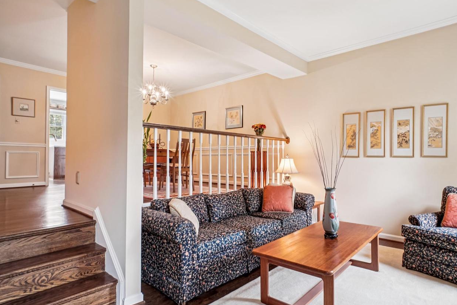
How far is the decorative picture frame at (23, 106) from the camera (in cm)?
461.7
